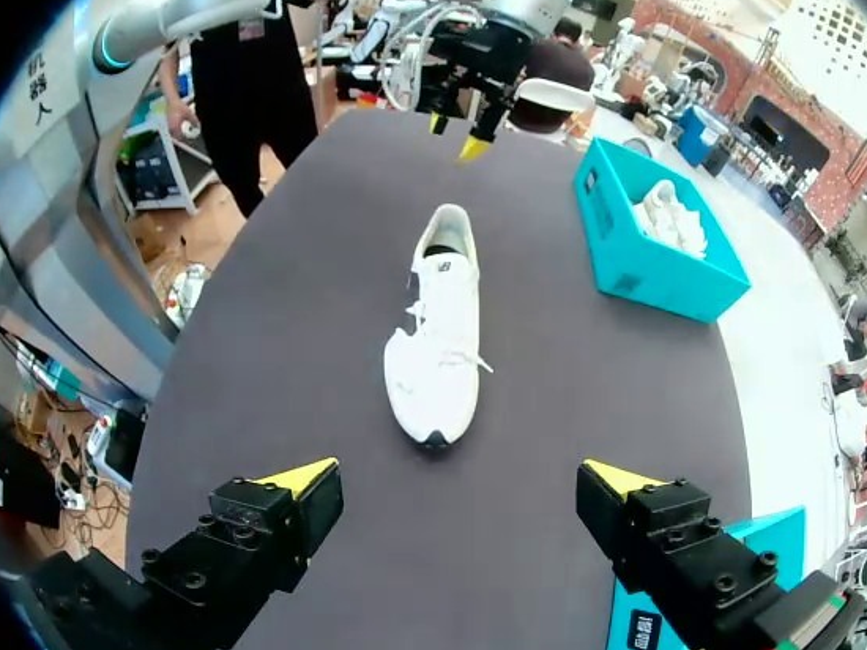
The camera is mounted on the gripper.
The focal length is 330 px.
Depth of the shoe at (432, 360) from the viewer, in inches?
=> 13.3 in from the camera.
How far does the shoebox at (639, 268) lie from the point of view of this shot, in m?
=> The camera is 0.471 m from the shoebox at (639, 268).
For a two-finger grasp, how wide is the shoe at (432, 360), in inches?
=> Around 3.8 in, I'd say.
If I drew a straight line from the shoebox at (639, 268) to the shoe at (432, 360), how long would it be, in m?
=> My estimate is 0.368 m.
